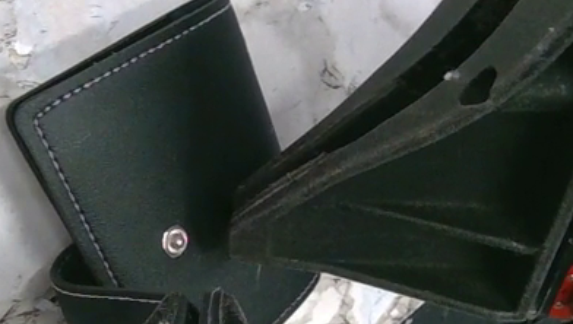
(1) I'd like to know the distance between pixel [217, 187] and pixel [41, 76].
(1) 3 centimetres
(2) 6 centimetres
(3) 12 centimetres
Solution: 2
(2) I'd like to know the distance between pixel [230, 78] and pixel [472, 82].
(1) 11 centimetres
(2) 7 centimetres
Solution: 2
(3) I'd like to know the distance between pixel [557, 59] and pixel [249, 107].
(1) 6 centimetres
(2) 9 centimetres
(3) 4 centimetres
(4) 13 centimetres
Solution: 2
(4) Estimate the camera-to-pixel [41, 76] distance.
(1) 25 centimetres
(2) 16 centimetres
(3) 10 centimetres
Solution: 2
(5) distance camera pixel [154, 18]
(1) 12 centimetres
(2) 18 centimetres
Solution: 2
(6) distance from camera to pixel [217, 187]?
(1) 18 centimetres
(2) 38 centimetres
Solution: 1
